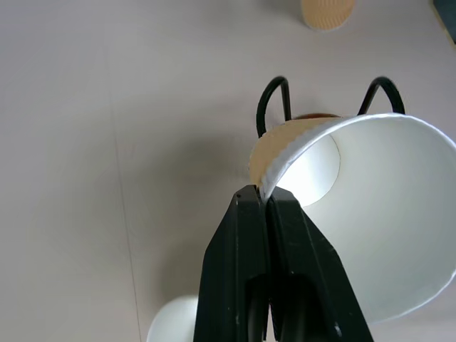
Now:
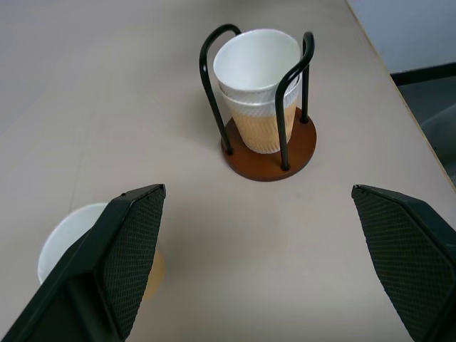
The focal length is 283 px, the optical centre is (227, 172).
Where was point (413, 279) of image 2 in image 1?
on the gripper
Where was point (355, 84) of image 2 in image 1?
[410, 70]
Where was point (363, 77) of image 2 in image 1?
[419, 59]
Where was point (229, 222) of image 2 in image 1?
hidden
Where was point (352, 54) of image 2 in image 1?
[402, 26]
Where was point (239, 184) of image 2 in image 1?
hidden
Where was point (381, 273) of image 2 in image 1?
on the gripper
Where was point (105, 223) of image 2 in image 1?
on the gripper
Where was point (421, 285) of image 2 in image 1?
on the gripper
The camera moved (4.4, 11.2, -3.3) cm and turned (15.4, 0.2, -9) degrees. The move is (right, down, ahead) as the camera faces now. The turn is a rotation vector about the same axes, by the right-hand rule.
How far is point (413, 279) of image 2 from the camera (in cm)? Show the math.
Same point in image 1: it moves with the camera, so can't triangulate
Depth ≈ 7.1 cm
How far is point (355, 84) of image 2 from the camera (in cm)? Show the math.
Same point in image 1: (410, 70)
Lens distortion: small
Corrected for the turn = (410, 70) rotated by (-15.4, -0.2, 9) degrees = (408, 178)
Parallax in y = 178 − 84 = 94 px
Pixels from centre = 178 − 172 = 6 px
Depth = (focal length × move down − pixels from centre × move ahead) / parallax = (283 × 11.2 − 6 × (-3.3)) / 94 = (3169.6 − (-19.8)) / 94 = 3189.4 / 94 = 33.9 cm
